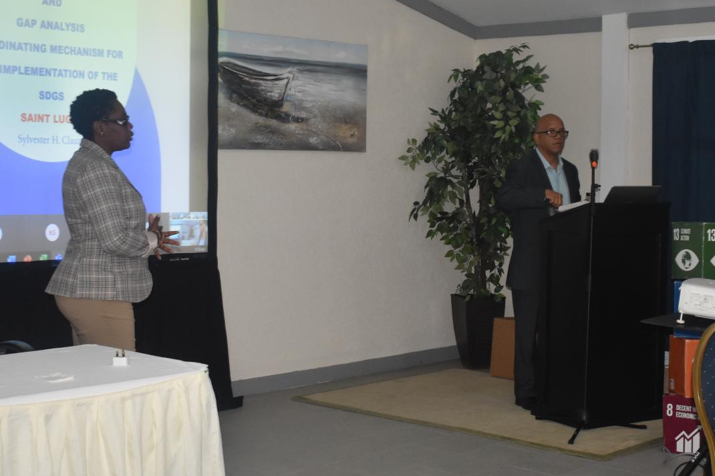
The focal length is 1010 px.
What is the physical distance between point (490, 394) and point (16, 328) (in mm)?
2958

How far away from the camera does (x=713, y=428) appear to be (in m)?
2.98

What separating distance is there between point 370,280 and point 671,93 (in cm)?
246

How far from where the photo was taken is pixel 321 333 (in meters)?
6.89

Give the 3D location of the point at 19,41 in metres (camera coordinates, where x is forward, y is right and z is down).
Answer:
(5.19, -1.71, -1.00)

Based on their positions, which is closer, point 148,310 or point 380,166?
point 148,310

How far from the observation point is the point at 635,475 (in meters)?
4.66

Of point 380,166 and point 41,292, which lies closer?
point 41,292

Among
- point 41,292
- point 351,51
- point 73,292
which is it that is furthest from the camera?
point 351,51

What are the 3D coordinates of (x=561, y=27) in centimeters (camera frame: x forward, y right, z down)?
(752, 153, -159)

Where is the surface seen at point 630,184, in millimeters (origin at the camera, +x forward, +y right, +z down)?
(7290, 1997, -391)

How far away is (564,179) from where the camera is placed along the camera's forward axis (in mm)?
5927

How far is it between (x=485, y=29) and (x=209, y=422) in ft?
18.2

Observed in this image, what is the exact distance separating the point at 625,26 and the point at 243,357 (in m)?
3.59

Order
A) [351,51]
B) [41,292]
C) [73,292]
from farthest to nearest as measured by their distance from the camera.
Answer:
1. [351,51]
2. [41,292]
3. [73,292]

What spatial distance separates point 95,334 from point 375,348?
3582 mm

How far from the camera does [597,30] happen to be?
7.34 m

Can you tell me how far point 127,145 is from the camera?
4.02 metres

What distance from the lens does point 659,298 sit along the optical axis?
18.0 feet

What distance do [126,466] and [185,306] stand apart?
295 centimetres

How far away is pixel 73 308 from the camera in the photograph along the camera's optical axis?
3869mm

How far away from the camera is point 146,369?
3094 millimetres
